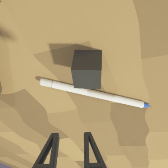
Are the camera and the surface at (x=67, y=24) separated by more than 0.3 meters? Answer: nope
Is the block seen at (x=87, y=69) at less than 0.3 meters from the camera? Answer: yep
The surface at (x=142, y=42) closer than 0.071 meters to the lens? Answer: nope
depth of the pen seen at (x=93, y=93)
Give it in m. Answer: 0.204
What's the depth of the surface at (x=3, y=58) in this frame, in m? Answer: 0.180
How far is the surface at (x=165, y=13) from me, looking through this camera, in m? Answer: 0.128
